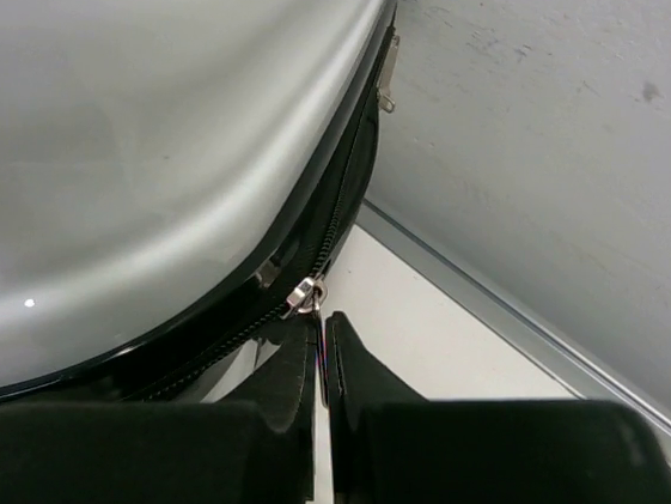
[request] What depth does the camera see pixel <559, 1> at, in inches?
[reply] 10.5
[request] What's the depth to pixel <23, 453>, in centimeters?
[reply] 3.1
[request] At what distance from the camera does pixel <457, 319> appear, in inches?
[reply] 11.5
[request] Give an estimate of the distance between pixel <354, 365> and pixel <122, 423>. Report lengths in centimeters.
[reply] 6.9
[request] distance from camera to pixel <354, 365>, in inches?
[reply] 3.9
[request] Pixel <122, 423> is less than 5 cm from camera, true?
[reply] yes
